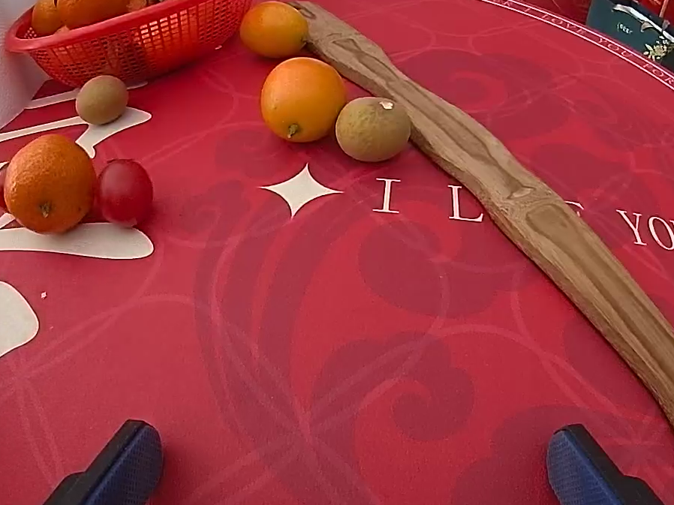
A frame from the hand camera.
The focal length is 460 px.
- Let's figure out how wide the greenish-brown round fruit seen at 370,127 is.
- 1.1 in
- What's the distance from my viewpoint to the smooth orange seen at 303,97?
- 6.3 in
